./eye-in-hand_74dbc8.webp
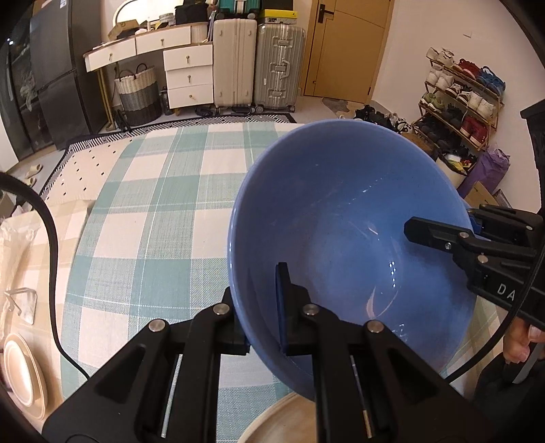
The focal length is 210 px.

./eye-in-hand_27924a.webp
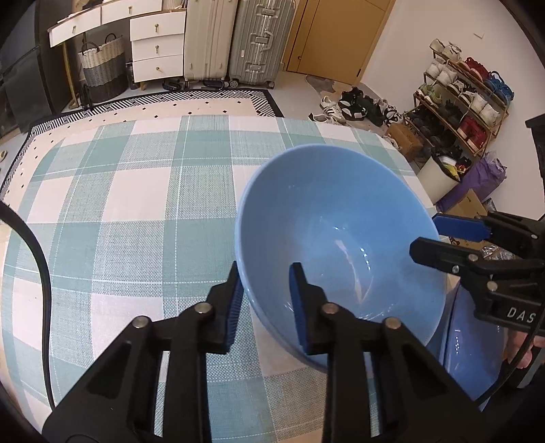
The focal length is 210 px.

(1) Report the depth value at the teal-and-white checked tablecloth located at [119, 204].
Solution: about 0.6 feet
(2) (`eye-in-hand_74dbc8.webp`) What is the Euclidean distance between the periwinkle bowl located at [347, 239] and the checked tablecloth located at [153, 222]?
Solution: about 0.8 feet
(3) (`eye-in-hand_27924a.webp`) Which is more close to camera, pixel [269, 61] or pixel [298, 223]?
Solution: pixel [298, 223]
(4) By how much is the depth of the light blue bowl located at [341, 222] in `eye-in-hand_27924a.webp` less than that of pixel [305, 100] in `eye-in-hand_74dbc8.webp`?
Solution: 6.2 feet
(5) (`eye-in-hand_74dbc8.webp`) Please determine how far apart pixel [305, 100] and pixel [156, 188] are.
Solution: about 7.3 feet
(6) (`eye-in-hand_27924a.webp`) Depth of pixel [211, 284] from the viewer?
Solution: about 0.6 feet
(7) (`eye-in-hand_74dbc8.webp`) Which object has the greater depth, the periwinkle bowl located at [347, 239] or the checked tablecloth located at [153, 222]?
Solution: the checked tablecloth
